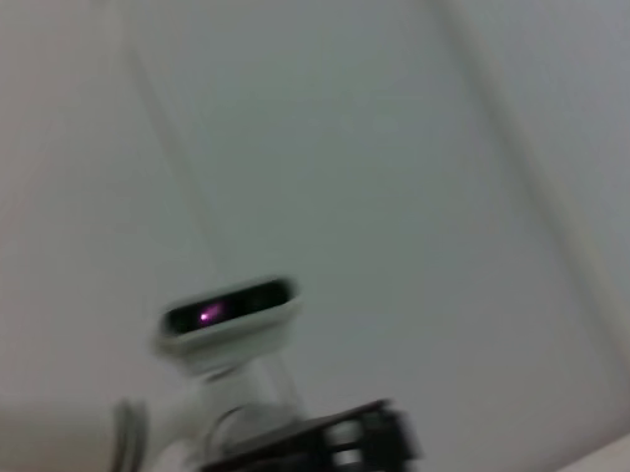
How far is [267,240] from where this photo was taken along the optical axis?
2.768 feet

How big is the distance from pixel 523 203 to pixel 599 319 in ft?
0.542

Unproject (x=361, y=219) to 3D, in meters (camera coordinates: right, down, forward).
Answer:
(0.054, -0.019, 0.875)

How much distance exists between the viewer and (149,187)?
0.821 meters

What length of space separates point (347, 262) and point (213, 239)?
0.154 m

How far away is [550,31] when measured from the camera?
2.789ft

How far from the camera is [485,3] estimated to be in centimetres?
93.9

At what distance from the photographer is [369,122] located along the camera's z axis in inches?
35.42

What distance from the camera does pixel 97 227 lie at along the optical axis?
80.1cm

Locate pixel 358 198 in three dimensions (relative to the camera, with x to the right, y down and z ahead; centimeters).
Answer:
(5.1, -4.4, 87.9)

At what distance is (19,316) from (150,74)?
0.296 m

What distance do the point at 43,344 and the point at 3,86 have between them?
27.5cm

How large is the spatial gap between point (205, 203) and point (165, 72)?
0.511 ft

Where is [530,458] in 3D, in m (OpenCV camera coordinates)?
(0.243, 0.251, 0.868)

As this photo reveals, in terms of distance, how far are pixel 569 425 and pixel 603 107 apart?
36.3 cm

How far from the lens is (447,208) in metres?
0.905

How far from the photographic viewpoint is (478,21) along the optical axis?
95.7cm

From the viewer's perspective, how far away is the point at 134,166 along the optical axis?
0.820m
